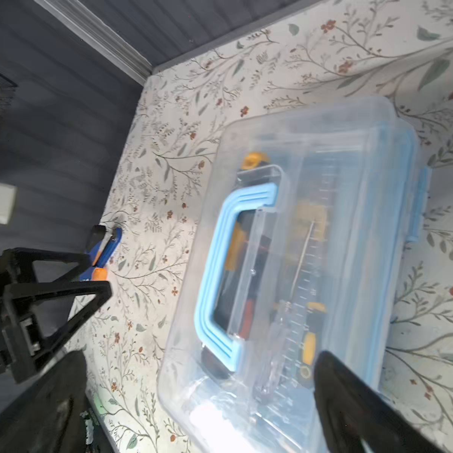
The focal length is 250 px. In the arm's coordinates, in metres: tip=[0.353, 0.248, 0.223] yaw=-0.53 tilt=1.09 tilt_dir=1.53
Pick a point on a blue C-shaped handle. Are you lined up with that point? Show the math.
Blue C-shaped handle: pixel (251, 197)
Spot straight below the gripper: (348, 352)
Error right in the picture ≈ -0.017 m
Error up in the picture ≈ 0.110 m
Picture right, in the arm's axes = (cos(yaw), sin(yaw)) = (cos(-0.53), sin(-0.53)) = (0.863, -0.506)
Picture up, in the arm's axes = (-sin(yaw), cos(yaw)) = (0.506, 0.863)
Move = error right × picture right + error up × picture up = -0.017 × (0.863, -0.506) + 0.110 × (0.506, 0.863) = (0.041, 0.104) m
Goal = tip + move = (0.353, 0.248) + (0.041, 0.104) = (0.394, 0.352) m
Distance to move = √(0.041² + 0.104²) = 0.112 m
Lined up (within 0.02 m)? 0.112 ≥ 0.02, so no
